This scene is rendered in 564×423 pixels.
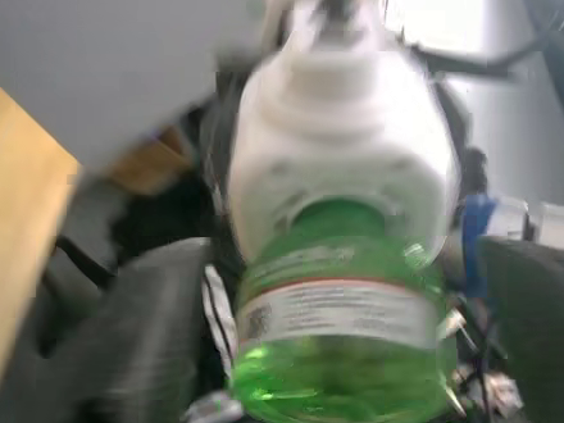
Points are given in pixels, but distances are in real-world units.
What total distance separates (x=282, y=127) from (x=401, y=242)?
0.038 meters

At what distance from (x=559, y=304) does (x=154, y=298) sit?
61mm

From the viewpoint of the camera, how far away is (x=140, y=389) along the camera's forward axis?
0.062 meters

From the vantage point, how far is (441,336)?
81 mm

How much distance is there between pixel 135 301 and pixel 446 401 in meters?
0.054

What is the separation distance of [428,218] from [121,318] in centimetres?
7.0

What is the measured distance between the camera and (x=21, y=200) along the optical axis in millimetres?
481

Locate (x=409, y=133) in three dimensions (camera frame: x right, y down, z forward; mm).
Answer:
(26, -16, 103)

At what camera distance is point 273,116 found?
0.353 feet

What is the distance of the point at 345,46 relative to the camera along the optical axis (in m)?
0.109

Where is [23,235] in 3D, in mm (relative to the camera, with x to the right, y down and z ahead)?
(-227, 21, 454)

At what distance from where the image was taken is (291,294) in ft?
0.268

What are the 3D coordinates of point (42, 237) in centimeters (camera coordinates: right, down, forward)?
(-22.2, 2.4, 47.8)

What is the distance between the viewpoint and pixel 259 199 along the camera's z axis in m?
0.109

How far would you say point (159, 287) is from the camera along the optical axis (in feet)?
0.266

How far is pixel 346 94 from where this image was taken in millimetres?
104
